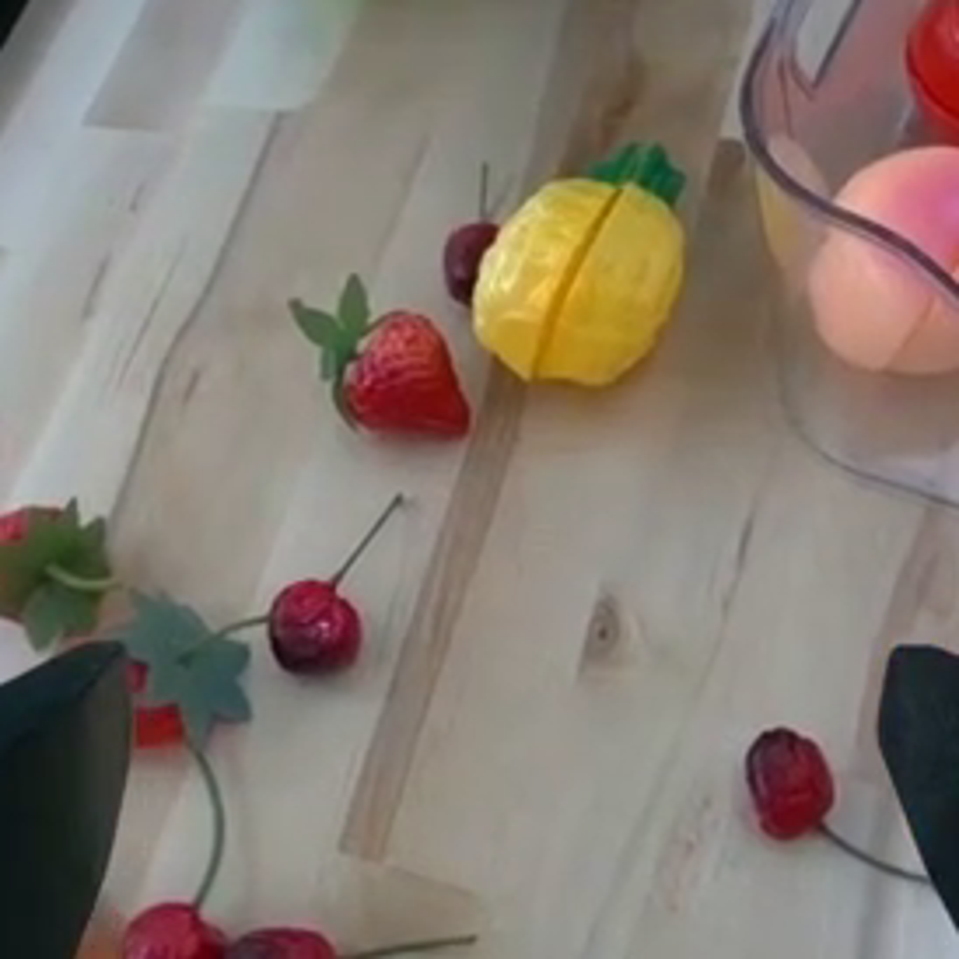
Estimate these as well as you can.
Question: Distance of the yellow fruit near 582,271 relative to the red fruit near 169,943?
A) 25.6 centimeters
B) 18.2 centimeters
Answer: B

Question: To pick up the yellow fruit near 582,271, how wide is it across?
A) 1.0 centimeters
B) 2.3 centimeters
C) 5.0 centimeters
D) 11.0 centimeters
Answer: C

Question: the depth at the red fruit near 169,943?
A) 15.6 centimeters
B) 25.1 centimeters
Answer: B

